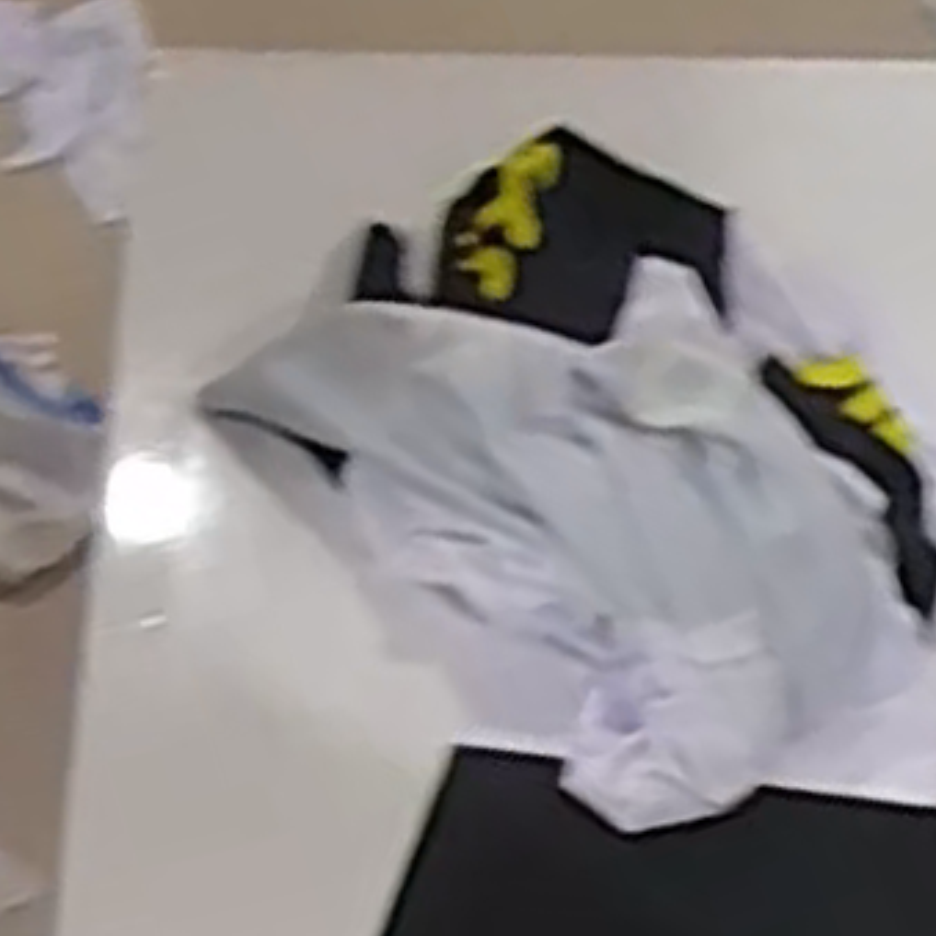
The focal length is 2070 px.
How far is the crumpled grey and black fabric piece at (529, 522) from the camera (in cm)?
88.3
